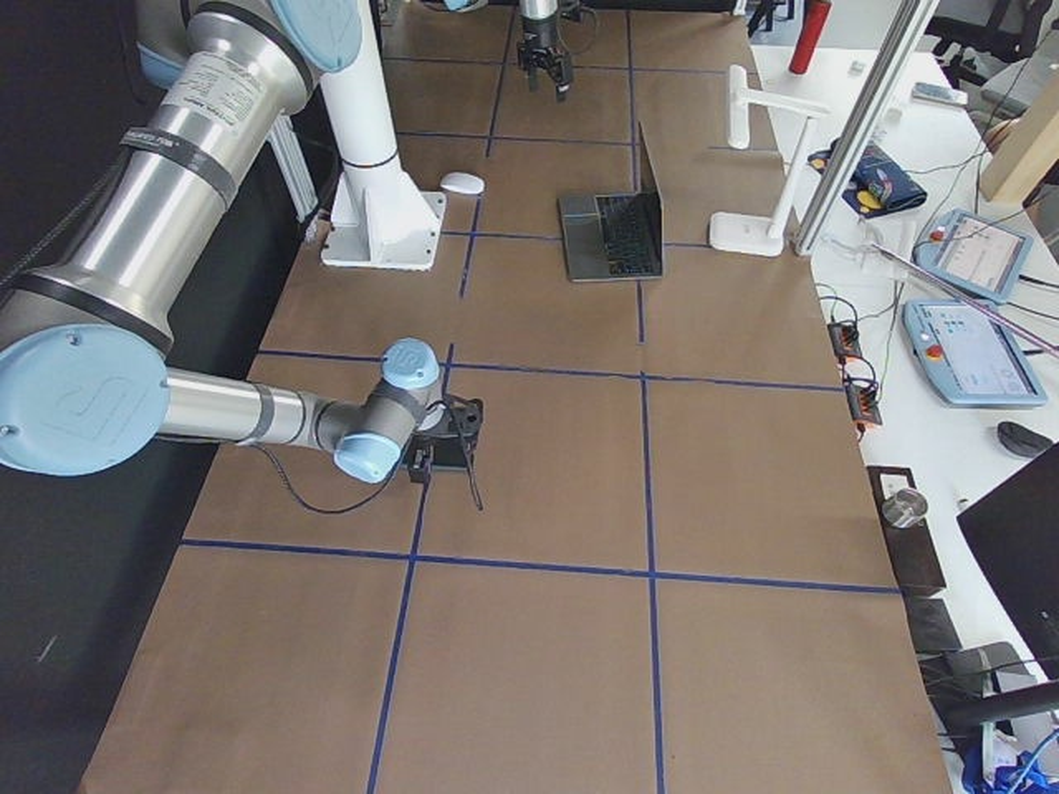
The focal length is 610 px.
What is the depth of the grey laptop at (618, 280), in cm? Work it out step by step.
Actual size ≈ 20.5 cm
Edge pixels: (573, 282), (662, 277)
Apparent size = √((662 - 573)² + (282 - 277)²) = 89 px
Depth = focal length × actual size / apparent size = 610 × 20.5 / 89 = 140.5 cm
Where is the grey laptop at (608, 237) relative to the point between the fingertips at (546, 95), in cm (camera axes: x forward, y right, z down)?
9.7, 15.0, 29.5
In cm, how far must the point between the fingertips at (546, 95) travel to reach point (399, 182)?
38.5
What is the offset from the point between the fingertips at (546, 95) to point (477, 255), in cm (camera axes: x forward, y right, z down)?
7.3, -16.2, 34.4
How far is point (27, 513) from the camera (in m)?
0.815
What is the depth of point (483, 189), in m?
1.565
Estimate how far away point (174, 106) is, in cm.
52.4
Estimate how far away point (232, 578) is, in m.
1.005
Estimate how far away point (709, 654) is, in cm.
93.6
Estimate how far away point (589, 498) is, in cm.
108.7
